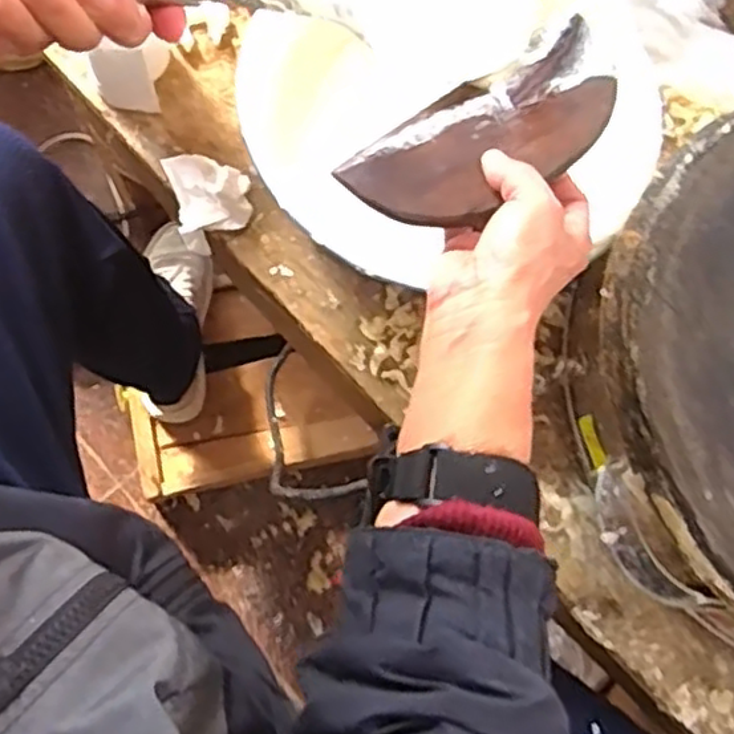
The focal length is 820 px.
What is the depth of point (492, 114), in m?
0.445
